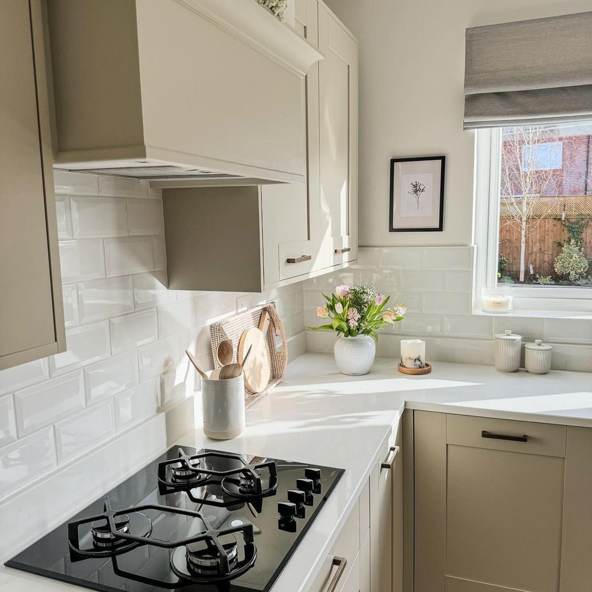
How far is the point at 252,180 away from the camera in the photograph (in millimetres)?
1426

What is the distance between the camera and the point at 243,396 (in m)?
1.73

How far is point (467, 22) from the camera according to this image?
238 cm

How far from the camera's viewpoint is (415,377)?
2.34 m

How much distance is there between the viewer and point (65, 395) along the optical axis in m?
1.29

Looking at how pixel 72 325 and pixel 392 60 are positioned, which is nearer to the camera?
pixel 72 325

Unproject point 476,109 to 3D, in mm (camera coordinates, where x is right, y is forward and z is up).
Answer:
(768, 2363, 795)

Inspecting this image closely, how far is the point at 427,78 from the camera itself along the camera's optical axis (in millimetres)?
2465

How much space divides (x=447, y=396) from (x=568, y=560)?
2.20 ft

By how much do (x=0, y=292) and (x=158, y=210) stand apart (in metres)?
0.85

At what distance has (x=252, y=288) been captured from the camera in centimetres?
159

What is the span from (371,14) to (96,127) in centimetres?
200

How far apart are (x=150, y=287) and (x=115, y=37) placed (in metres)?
0.81

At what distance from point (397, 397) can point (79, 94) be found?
1541 mm

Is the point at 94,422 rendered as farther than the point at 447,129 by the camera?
No

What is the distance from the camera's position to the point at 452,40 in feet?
7.90

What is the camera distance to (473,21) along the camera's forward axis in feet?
7.77

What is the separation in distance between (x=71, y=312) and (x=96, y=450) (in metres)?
0.36

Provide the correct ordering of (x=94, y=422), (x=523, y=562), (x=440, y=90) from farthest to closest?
(x=440, y=90) → (x=523, y=562) → (x=94, y=422)

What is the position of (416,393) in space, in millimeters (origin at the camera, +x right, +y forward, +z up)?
(460, 2111, -371)

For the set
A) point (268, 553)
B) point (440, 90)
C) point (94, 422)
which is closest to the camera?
point (268, 553)

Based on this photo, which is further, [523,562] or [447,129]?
[447,129]

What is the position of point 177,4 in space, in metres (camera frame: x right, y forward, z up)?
(-0.20, 0.96, 0.50)
